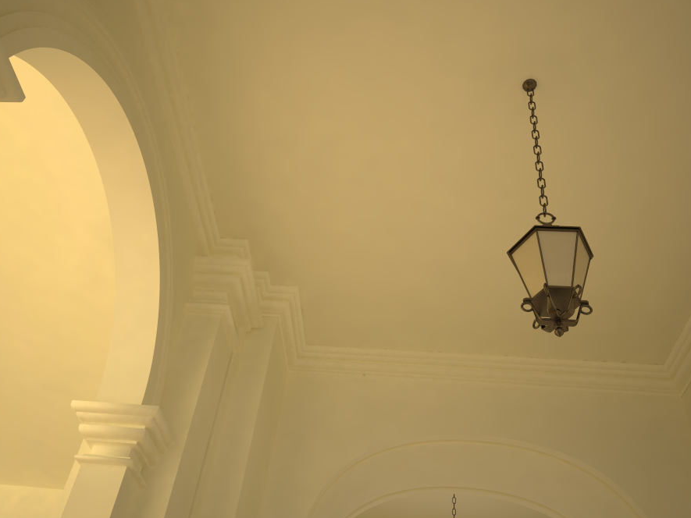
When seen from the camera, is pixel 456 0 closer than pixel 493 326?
Yes

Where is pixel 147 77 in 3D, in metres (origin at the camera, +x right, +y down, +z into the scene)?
(-1.51, -1.37, 5.41)

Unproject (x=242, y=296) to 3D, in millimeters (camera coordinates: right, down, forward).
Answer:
(-1013, 373, 6711)

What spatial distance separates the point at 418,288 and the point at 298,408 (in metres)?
1.95

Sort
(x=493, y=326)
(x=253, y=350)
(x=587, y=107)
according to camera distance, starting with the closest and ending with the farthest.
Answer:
(x=587, y=107) → (x=253, y=350) → (x=493, y=326)

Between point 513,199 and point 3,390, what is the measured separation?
768 centimetres

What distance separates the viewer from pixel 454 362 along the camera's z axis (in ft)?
25.8

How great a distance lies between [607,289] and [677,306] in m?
0.77

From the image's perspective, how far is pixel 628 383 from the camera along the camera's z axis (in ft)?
25.0

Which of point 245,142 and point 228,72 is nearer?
point 228,72

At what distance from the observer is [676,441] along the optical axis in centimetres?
719

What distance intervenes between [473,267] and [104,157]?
3647 millimetres

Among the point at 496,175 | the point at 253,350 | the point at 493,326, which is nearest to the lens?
the point at 496,175

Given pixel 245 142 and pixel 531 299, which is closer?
pixel 531 299

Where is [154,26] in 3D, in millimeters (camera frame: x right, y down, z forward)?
(-1444, -1735, 5407)

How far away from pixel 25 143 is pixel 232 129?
81.5 inches

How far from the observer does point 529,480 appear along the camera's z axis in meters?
7.72

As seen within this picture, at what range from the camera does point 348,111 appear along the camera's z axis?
19.3 ft

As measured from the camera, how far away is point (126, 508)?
4817mm

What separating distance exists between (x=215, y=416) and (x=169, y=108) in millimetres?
2717

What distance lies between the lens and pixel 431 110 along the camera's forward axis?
5.80m

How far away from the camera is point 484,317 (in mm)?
7428

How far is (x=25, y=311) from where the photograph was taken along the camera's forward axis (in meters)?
8.32
